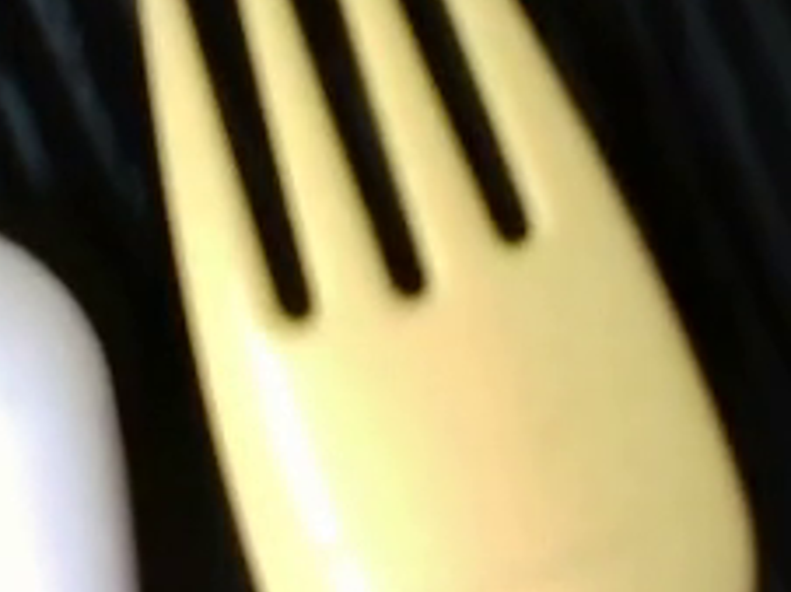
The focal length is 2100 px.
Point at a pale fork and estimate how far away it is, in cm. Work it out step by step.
Location: (474, 464)
Opposite edges: (221, 460), (672, 319)
Size in pixels = √((672 - 221)² + (460 - 319)²) = 473 px
True size ≈ 2.5 cm
Depth = focal length · true size / size in pixels = 2100 · 2.5 / 473 = 11.1 cm
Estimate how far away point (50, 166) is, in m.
0.118
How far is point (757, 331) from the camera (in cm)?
12.1
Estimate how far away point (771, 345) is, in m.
0.121
